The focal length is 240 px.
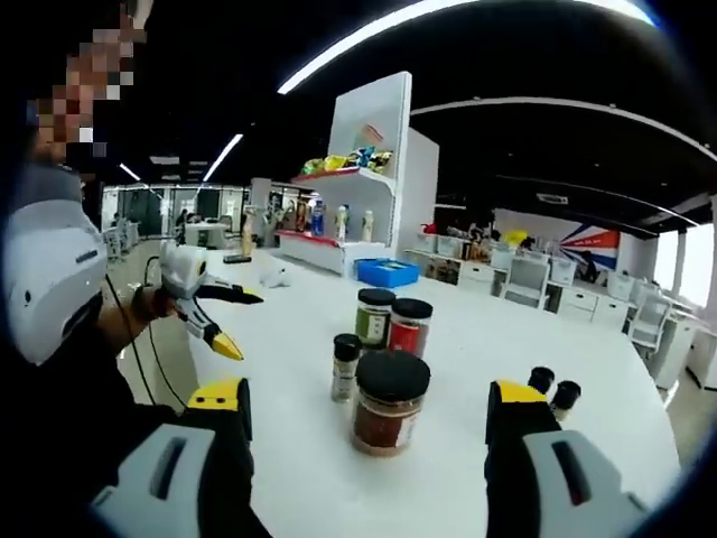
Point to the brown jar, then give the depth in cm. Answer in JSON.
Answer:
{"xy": [389, 401], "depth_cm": 21.0}

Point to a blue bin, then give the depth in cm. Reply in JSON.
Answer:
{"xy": [390, 272], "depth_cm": 101.7}

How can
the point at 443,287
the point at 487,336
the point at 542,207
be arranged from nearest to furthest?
the point at 487,336, the point at 443,287, the point at 542,207

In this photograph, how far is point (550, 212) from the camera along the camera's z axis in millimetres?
5036

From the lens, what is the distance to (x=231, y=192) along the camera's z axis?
5912 mm

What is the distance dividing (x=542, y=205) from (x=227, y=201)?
358.49 inches

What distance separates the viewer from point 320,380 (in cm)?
38.0

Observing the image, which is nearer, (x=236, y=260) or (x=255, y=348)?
(x=255, y=348)

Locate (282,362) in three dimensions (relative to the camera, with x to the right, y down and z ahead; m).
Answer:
(-0.171, 0.181, 0.414)

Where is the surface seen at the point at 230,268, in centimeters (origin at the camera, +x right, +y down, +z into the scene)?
(-71.4, -0.6, 105.5)

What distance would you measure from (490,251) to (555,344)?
7.048 feet

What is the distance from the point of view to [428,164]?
3402 mm

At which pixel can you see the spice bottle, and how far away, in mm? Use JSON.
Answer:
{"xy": [346, 367], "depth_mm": 317}

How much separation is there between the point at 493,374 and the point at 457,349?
0.416 feet

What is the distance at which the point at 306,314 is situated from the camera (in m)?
0.66

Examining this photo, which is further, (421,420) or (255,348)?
(255,348)

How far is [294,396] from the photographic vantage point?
326 millimetres

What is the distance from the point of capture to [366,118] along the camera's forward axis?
1393 mm

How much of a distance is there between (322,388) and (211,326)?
0.678ft

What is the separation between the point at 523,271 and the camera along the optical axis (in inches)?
79.01

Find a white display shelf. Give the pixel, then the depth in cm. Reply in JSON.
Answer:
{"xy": [359, 175], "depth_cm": 112.0}
